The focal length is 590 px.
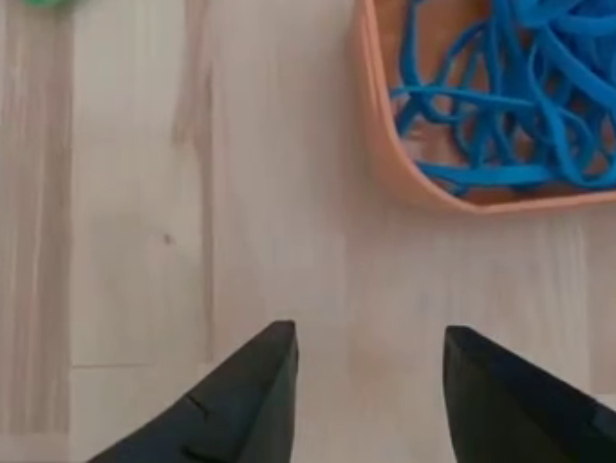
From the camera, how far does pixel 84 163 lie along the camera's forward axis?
0.660 ft

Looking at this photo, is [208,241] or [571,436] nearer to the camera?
[571,436]

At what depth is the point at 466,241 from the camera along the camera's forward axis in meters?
0.215

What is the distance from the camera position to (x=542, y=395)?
0.248 ft

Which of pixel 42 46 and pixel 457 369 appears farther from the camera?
pixel 42 46

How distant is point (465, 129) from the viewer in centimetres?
21.2

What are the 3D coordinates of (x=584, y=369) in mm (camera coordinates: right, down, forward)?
(104, 52, 216)

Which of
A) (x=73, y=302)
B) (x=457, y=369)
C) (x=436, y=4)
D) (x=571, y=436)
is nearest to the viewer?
(x=571, y=436)

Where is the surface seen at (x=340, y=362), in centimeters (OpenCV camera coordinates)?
(1.2, 4.6, 20.5)

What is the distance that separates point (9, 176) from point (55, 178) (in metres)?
0.014

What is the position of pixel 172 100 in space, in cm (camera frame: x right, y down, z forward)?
(-4.7, -4.6, 20.7)

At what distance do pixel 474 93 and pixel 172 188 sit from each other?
0.107 metres

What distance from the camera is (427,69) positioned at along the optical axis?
0.706ft

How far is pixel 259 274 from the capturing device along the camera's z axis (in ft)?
0.671

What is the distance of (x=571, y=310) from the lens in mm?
217

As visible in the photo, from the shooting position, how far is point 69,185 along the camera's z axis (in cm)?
20.0

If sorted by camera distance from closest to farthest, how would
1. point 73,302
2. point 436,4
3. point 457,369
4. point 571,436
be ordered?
point 571,436, point 457,369, point 73,302, point 436,4

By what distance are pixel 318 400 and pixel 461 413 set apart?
0.115m

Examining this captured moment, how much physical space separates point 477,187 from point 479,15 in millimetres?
67

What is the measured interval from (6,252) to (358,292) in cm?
11.9

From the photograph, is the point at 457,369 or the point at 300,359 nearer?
the point at 457,369

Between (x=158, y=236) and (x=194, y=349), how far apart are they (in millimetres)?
41

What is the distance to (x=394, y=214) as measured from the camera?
0.698 ft
